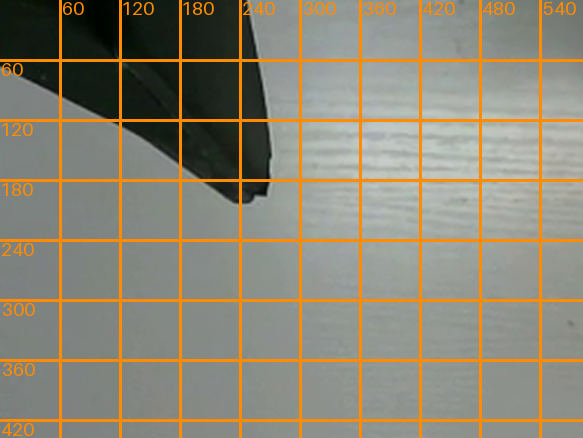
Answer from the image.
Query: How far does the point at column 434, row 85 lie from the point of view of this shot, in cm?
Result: I'd estimate 30.3 centimetres.
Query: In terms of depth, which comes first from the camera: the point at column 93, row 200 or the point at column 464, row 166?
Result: I'd say the point at column 464, row 166.
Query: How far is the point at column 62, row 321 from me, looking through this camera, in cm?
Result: I'd say 36.9 centimetres.
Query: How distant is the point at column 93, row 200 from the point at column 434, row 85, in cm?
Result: 14.2 centimetres
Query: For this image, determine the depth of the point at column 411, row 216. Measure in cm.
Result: The depth is 31.1 centimetres.
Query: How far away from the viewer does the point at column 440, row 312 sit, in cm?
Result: It's roughly 31.2 centimetres from the lens.
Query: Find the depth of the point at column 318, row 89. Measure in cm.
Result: 31.7 centimetres or so.
